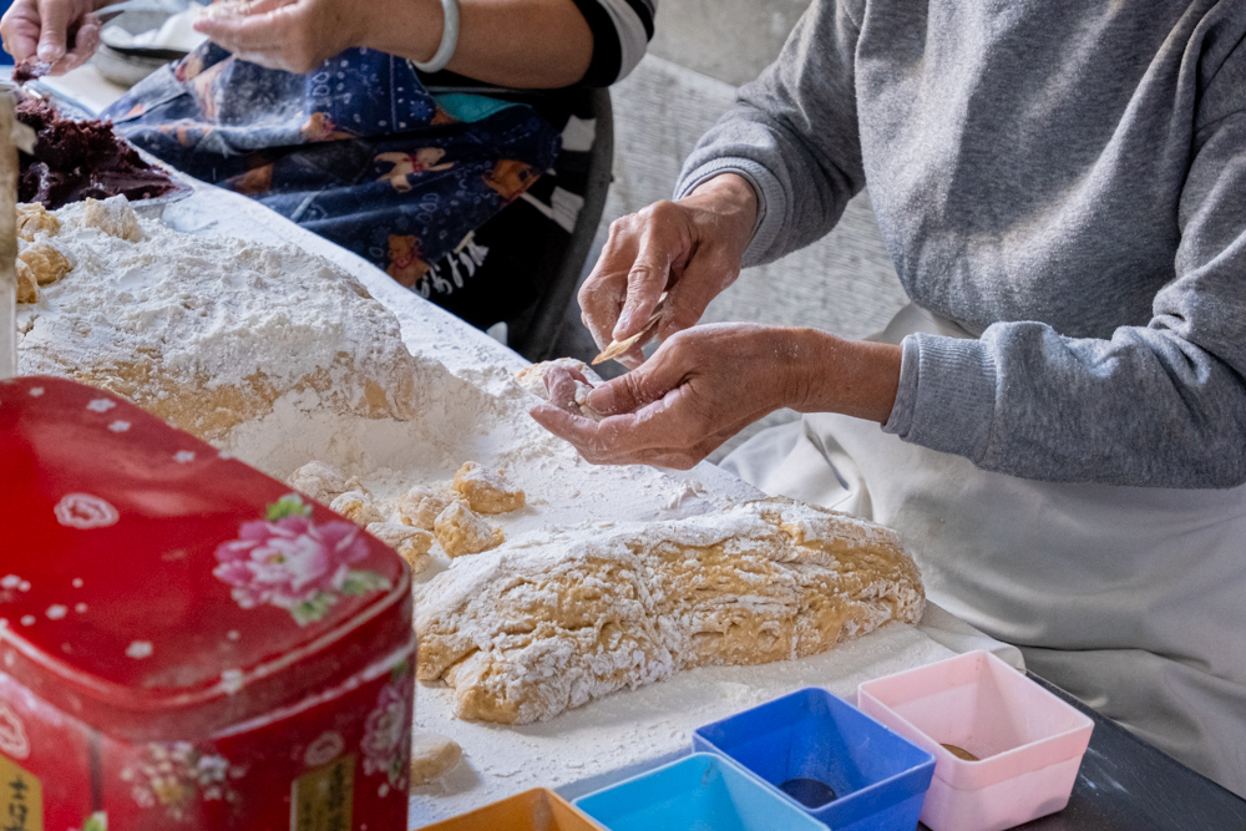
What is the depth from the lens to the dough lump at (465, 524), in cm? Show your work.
Edge pixels: (453, 500), (494, 547)
Actual size parallel to the image plane ~ 6.3 cm
Size in the image = sqrt((494 - 453)**2 + (547 - 500)**2) = 62 px
Focal length ~ 1140 px
Depth = focal length * actual size / size in the image = 1140 * 6.3 / 62 = 115.8 cm
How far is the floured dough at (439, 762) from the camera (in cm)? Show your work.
Edge pixels: (424, 733), (424, 784)
Actual size parallel to the image plane ~ 3.8 cm
Size in the image = 784 - 733 = 51 px
Depth = focal length * actual size / size in the image = 1140 * 3.8 / 51 = 84.9 cm
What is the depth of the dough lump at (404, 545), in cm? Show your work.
Edge pixels: (372, 522), (424, 570)
Actual size parallel to the image plane ~ 7.0 cm
Size in the image = sqrt((424 - 372)**2 + (570 - 522)**2) = 71 px
Depth = focal length * actual size / size in the image = 1140 * 7.0 / 71 = 112.4 cm
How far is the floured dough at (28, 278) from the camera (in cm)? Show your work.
Edge pixels: (22, 259), (23, 303)
Actual size parallel to the image plane ~ 4.7 cm
Size in the image = sqrt((23 - 22)**2 + (303 - 259)**2) = 44 px
Depth = focal length * actual size / size in the image = 1140 * 4.7 / 44 = 121.8 cm
